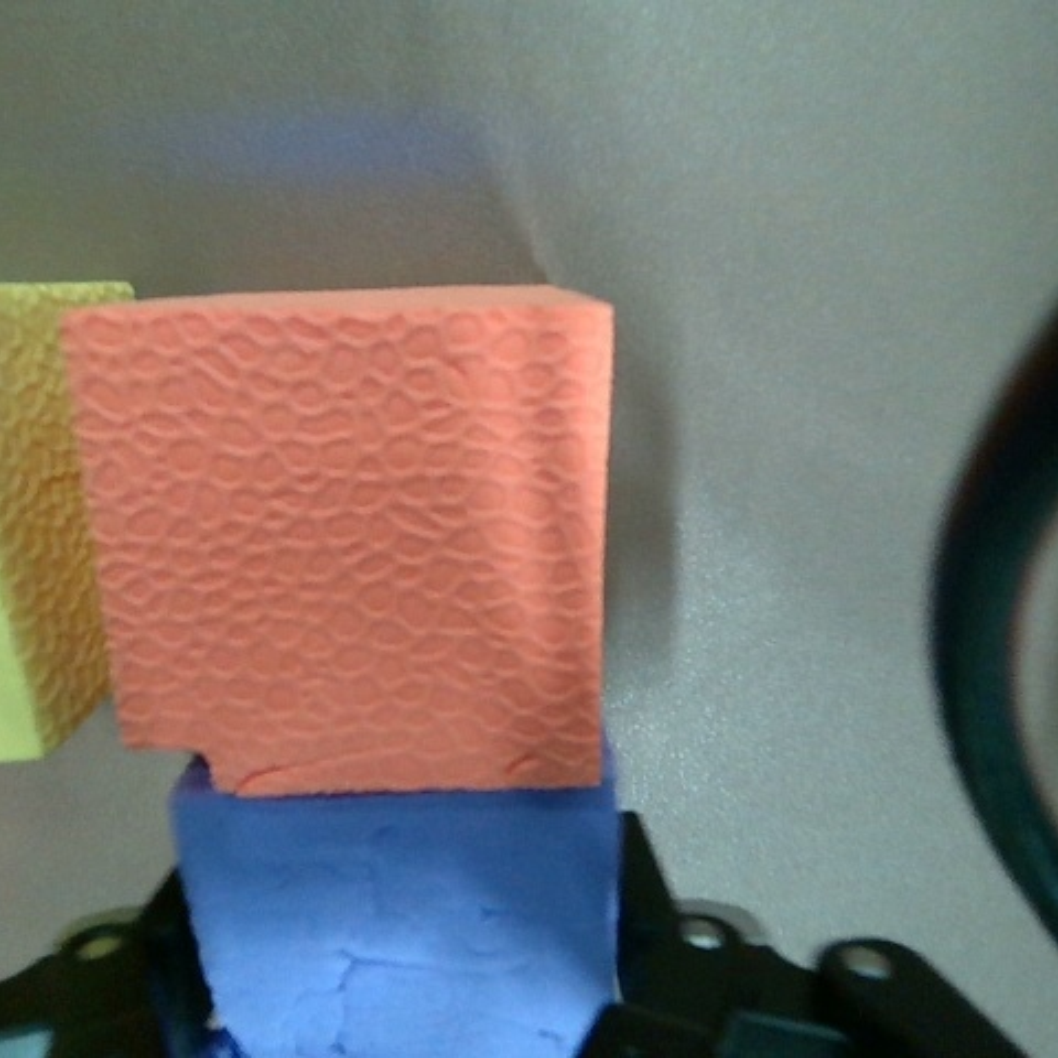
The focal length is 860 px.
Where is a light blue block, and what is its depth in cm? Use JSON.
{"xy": [375, 924], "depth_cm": 11.4}
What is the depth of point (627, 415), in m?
0.16
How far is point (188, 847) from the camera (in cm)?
11.0
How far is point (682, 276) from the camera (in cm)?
15.0
